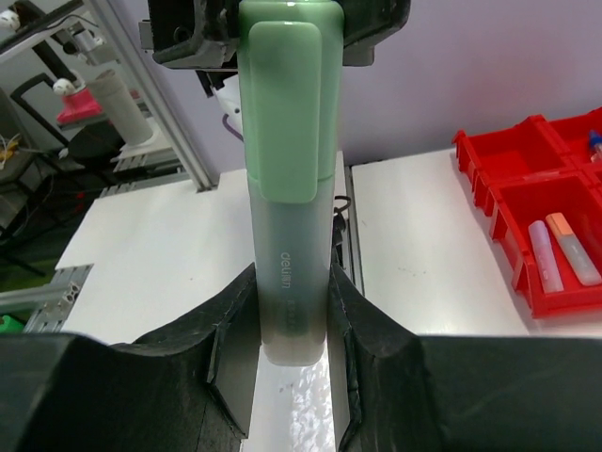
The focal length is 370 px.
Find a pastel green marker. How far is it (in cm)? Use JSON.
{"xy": [292, 40], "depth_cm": 7.6}
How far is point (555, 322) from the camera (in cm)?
44.4
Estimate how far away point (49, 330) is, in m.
0.64
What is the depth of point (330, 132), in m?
0.09
